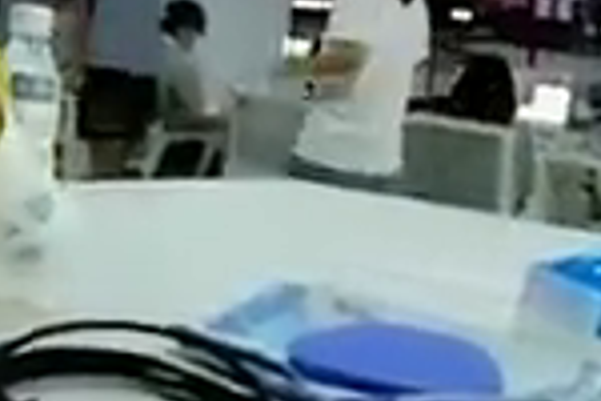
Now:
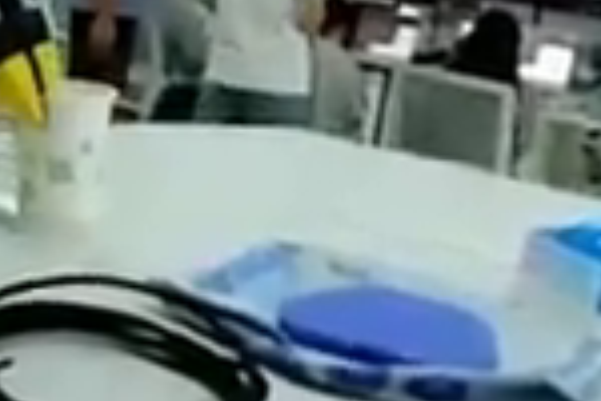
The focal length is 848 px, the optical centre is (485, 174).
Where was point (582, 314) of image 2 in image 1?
[582, 340]
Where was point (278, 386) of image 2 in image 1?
out of view
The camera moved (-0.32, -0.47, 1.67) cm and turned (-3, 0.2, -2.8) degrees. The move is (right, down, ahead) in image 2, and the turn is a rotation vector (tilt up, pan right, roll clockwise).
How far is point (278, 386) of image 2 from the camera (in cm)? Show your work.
In image 1: out of view, so can't triangulate
Depth by eye ≈ 34.2 cm
